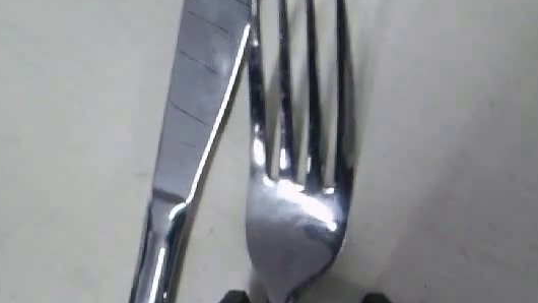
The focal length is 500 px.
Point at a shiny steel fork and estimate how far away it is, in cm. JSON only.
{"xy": [296, 211], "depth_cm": 12.3}
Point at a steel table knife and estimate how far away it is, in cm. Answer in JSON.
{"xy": [213, 34], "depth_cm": 11.8}
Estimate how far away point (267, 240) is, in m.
0.126
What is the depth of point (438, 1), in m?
0.106
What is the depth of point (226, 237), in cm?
12.9
